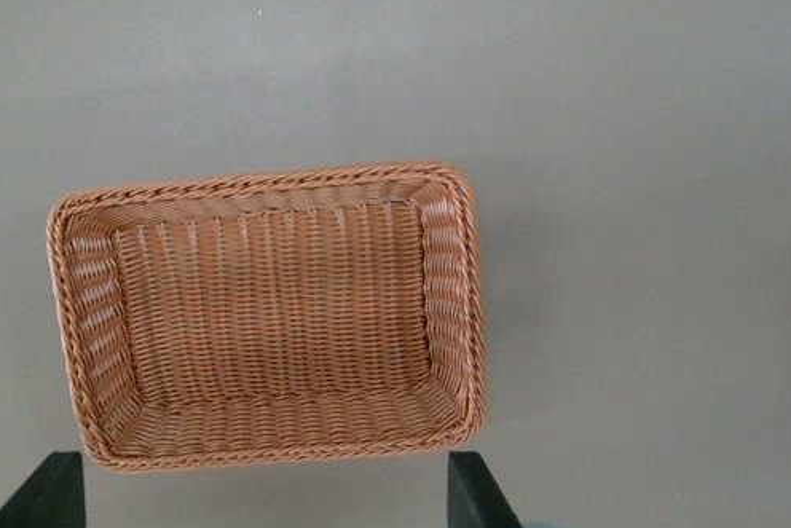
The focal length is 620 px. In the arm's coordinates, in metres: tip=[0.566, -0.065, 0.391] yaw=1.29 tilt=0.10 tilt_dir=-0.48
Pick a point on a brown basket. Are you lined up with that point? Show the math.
Brown basket: at (271, 181)
Spot straight below the gripper: (303, 221)
Offset right in the image ≈ -0.023 m
Offset up in the image ≈ 0.042 m
Image right, in the arm's axes = (cos(yaw), sin(yaw)) = (cos(1.29), sin(1.29)) = (0.277, 0.961)
Image up, in the arm's axes = (-sin(yaw), cos(yaw)) = (-0.961, 0.277)
Move = offset right × image right + offset up × image up = -0.023 × (0.277, 0.961) + 0.042 × (-0.961, 0.277) = (-0.047, -0.010) m
Target = tip + move = (0.566, -0.065) + (-0.047, -0.010) = (0.519, -0.075) m
Length of the move = √((-0.047)² + (-0.010)²) = 0.048 m
Lined up (within 0.02 m)? 0.048 ≥ 0.02, so no
